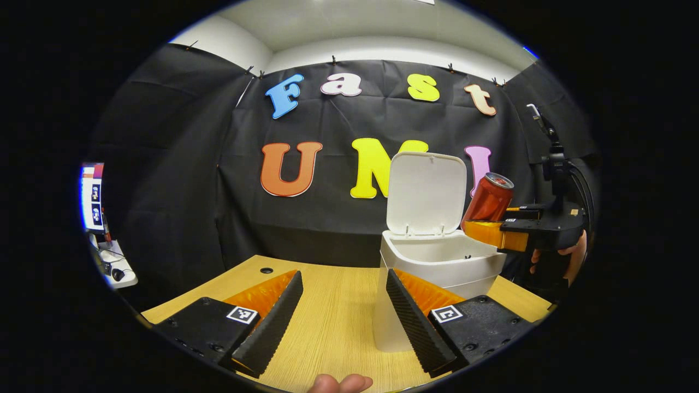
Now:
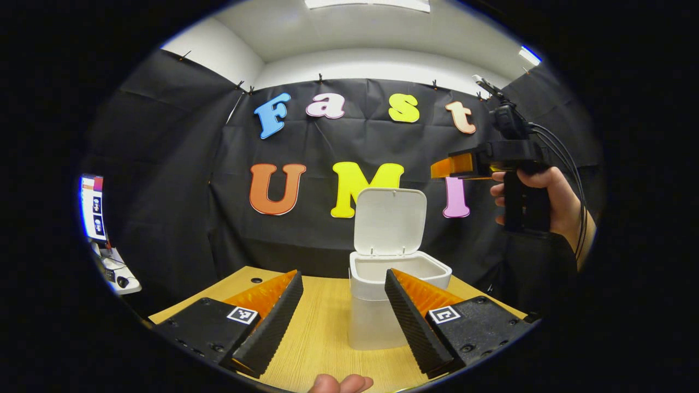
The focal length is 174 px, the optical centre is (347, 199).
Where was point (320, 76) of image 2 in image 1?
[333, 58]
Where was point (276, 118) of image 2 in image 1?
[288, 98]
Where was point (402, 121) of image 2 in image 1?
[422, 100]
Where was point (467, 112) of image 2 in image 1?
[486, 95]
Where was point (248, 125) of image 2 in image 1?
[259, 107]
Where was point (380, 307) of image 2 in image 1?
hidden
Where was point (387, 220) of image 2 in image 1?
[425, 192]
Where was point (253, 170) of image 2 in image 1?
[264, 150]
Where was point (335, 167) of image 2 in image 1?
[355, 143]
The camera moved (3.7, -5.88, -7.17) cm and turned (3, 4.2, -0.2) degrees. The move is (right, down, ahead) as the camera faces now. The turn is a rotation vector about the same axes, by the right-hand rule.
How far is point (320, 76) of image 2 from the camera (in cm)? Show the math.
Match in image 1: (333, 58)
Lens distortion: too large to triangulate
Estimated depth ≈ 85.7 cm
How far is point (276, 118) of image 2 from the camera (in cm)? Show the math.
Match in image 1: (288, 98)
Lens distortion: too large to triangulate
Estimated depth ≈ 83.5 cm
